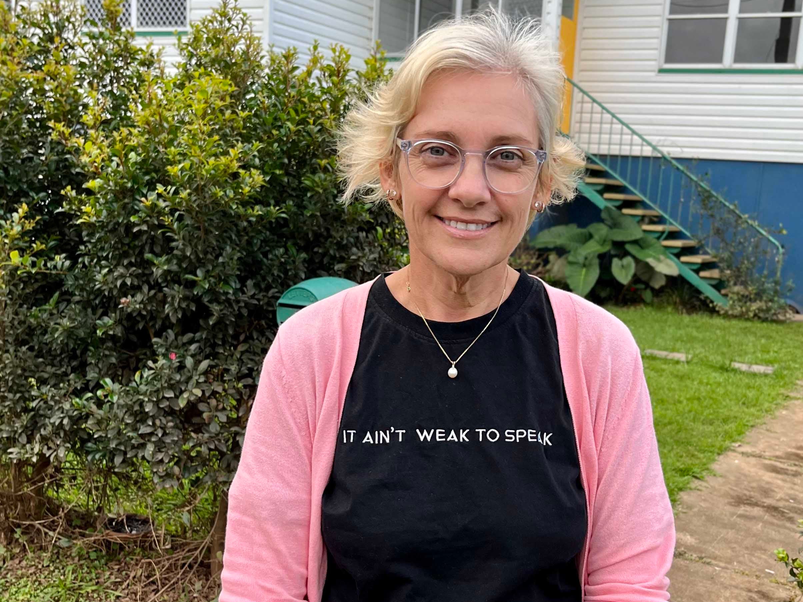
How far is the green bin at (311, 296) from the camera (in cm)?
300.2
